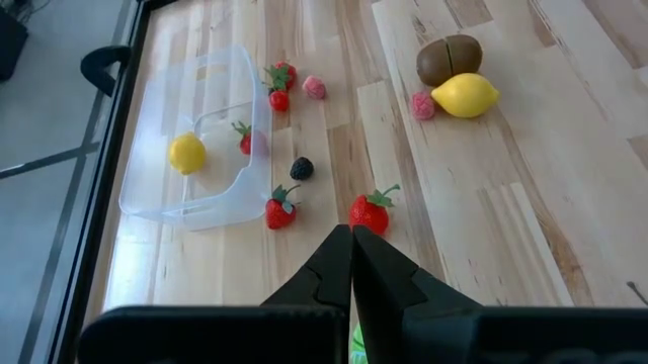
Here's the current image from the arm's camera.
Input: Camera's view: is rightward or leftward the way to push the kiwi at (450, 59) so it ends up touching the blackberry at (302, 168)?
Output: leftward
Input: If someone pokes the left side of the blackberry at (302, 168) from the camera's perspective, does it slide farther or closer with respect to the kiwi at (450, 59)?
Output: closer
